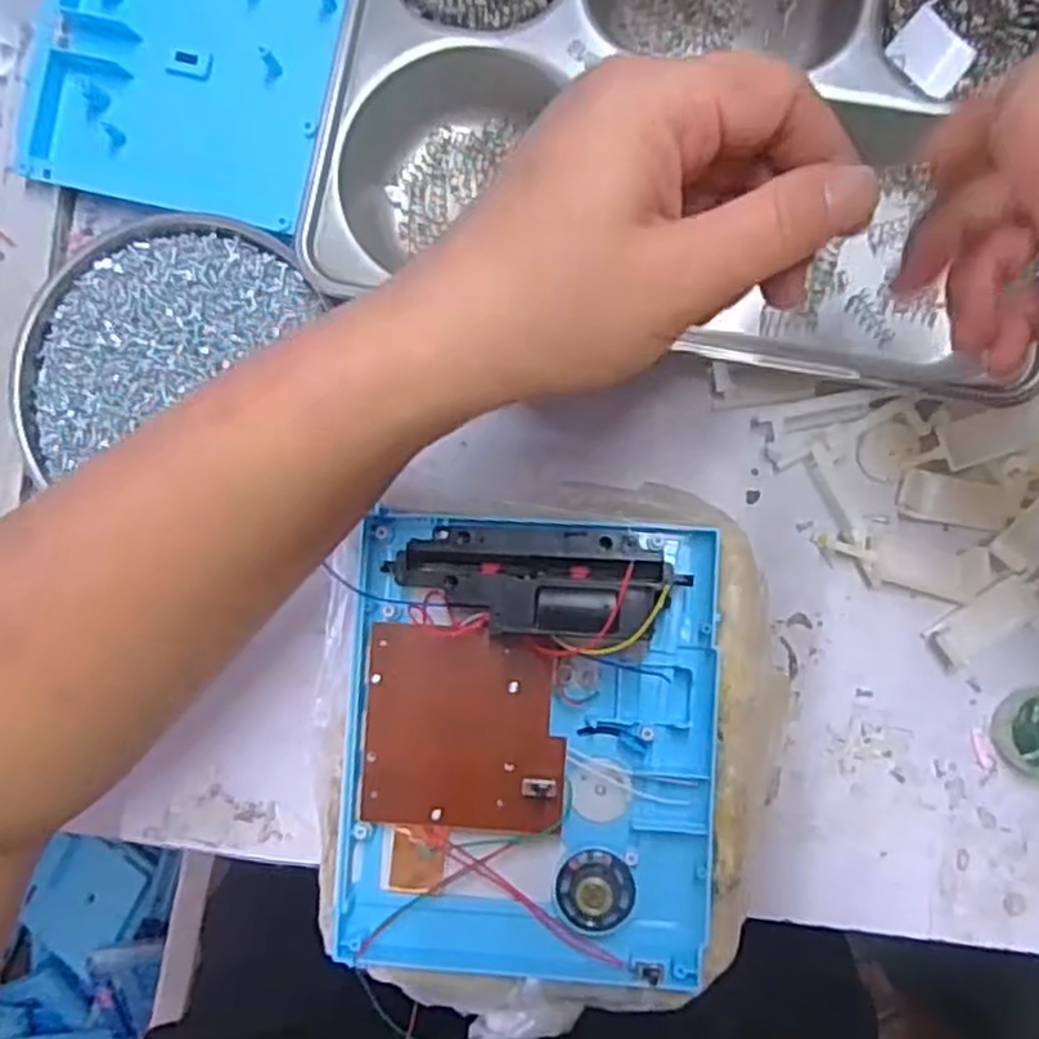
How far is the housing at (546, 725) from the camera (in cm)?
30.7
